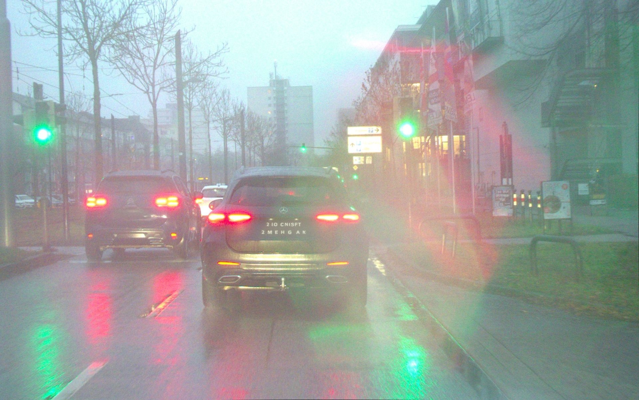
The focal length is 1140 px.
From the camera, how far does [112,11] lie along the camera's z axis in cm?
3172

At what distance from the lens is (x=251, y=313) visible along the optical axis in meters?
11.8

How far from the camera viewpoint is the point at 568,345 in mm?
9975

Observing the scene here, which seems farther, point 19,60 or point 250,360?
point 19,60

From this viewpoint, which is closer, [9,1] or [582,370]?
[582,370]

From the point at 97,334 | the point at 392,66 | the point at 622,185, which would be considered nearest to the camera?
the point at 97,334

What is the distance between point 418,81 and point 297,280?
5540cm

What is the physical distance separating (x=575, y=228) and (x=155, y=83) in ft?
75.0

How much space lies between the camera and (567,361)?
9154 mm

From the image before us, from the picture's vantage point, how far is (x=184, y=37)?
47.3 meters

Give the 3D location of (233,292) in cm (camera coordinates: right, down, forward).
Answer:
(-87, 100, 1185)

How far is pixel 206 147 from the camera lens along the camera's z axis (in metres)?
11.9

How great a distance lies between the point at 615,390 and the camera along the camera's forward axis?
791 centimetres

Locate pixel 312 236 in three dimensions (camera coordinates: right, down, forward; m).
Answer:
(-0.05, 0.42, 11.95)

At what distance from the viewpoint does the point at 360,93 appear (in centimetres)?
6666

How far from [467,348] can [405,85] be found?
57229mm

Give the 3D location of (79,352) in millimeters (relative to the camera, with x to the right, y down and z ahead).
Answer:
(-2017, 1314, 9657)

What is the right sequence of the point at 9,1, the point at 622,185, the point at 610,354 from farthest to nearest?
the point at 622,185 > the point at 9,1 > the point at 610,354

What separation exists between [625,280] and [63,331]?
6.70 metres

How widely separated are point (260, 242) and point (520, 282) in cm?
390

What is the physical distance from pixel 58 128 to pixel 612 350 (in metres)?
16.5

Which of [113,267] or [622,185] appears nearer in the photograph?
[113,267]

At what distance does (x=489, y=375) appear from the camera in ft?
28.5
